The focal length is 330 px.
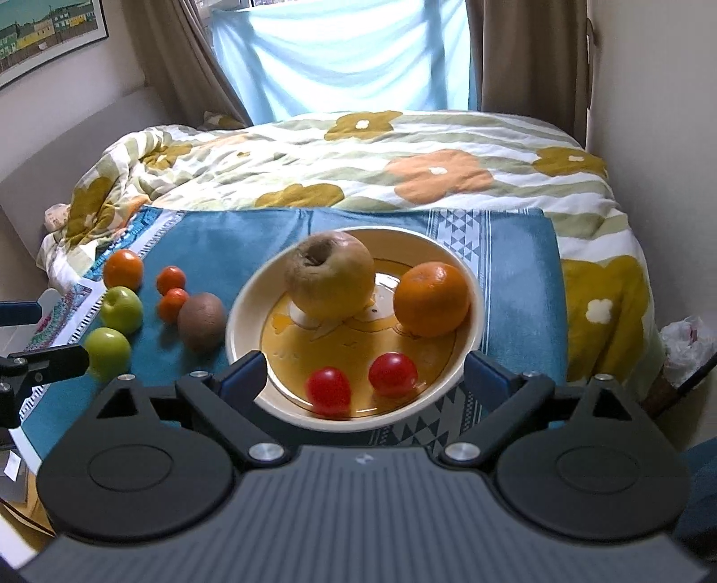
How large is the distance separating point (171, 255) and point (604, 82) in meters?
1.40

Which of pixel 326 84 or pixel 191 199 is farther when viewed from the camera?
pixel 326 84

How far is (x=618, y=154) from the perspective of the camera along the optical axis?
0.84 meters

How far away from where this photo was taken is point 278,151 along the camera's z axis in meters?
1.13

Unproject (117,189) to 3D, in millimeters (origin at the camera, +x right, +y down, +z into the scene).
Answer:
(-913, -318, 969)

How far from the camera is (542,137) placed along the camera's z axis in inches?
37.61

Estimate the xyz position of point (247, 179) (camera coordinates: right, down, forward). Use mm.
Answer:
(-377, -315, 1019)

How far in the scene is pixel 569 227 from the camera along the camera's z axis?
1.955 feet

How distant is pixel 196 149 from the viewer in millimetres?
1243

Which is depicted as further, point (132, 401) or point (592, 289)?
point (592, 289)

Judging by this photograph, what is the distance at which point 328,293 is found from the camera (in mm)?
244

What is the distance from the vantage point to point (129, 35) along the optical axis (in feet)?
3.81

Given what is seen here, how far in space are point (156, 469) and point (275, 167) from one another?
3.630ft

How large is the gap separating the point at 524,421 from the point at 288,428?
195 millimetres

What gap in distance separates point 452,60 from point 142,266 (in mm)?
1510

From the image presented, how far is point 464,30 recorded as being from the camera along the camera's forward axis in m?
1.16

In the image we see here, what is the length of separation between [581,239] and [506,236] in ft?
1.22

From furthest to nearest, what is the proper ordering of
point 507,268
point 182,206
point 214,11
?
point 214,11 > point 182,206 > point 507,268

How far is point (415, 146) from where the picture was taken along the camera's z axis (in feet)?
3.17

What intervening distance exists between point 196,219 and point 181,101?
1614mm

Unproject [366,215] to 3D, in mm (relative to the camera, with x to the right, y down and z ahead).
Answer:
(5, -74, 409)

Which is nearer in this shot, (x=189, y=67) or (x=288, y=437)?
(x=288, y=437)

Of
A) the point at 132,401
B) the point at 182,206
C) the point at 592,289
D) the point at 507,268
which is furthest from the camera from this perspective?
the point at 182,206
